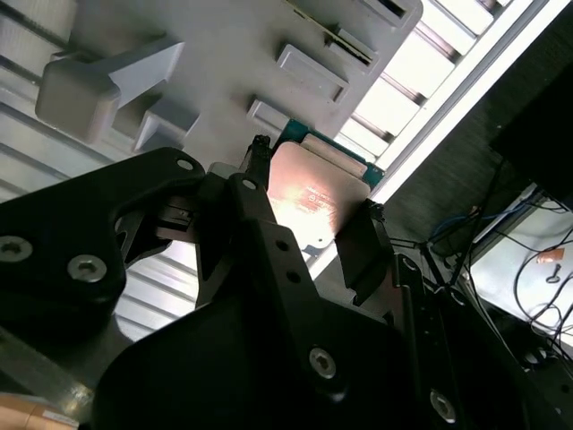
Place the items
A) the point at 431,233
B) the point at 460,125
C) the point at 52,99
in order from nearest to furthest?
the point at 52,99 < the point at 460,125 < the point at 431,233

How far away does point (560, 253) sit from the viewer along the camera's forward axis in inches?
50.11

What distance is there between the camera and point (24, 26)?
0.271 metres

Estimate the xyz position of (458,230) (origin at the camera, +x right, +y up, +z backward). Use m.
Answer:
(0.645, -0.064, -1.312)

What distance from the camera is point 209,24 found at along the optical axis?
10.33 inches

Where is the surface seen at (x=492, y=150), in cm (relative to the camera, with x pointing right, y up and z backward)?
(71.3, 21.4, -120.8)

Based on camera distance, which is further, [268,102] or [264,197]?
[268,102]

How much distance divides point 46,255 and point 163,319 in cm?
41.6

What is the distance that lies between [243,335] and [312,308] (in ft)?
0.048

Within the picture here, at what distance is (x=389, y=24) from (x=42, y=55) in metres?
0.272

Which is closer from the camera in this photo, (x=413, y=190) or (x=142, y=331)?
(x=142, y=331)

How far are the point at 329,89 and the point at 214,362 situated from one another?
0.251 meters

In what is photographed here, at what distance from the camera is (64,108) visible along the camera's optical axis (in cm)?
15.6

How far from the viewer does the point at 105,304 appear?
61 millimetres

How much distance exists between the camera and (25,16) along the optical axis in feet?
0.878

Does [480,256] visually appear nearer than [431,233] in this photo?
Yes

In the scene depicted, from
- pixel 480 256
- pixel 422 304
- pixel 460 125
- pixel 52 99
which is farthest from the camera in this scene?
pixel 480 256

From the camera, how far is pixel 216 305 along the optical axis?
7.4 centimetres

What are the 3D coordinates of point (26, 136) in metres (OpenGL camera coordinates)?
(-0.234, 0.070, -0.319)

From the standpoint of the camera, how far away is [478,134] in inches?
46.39

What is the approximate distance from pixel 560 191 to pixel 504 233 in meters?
0.373

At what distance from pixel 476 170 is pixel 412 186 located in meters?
0.226

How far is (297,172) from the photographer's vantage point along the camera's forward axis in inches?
5.48
